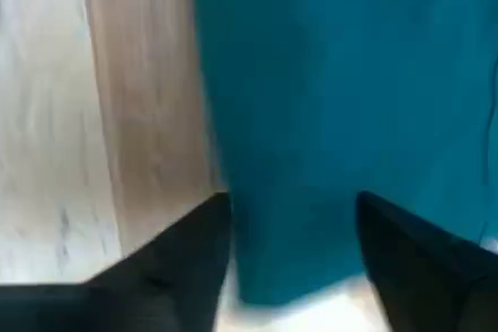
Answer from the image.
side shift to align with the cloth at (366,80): 25 millimeters right
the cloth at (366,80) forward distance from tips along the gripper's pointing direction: 18 millimeters
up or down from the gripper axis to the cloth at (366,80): up
